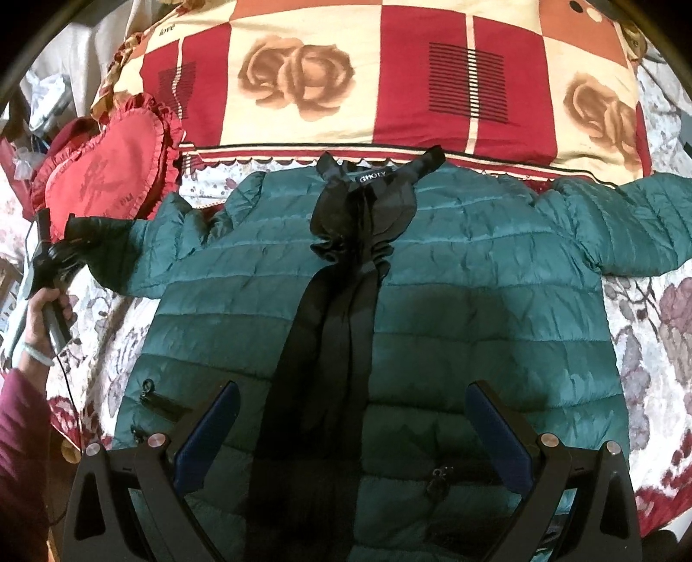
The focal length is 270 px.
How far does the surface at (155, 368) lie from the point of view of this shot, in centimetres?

20.5cm

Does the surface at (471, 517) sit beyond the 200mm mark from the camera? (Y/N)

N

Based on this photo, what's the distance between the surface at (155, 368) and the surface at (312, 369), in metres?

0.168m

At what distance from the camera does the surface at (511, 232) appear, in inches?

7.7in

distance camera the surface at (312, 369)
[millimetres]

176mm

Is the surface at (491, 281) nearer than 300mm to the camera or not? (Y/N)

Y

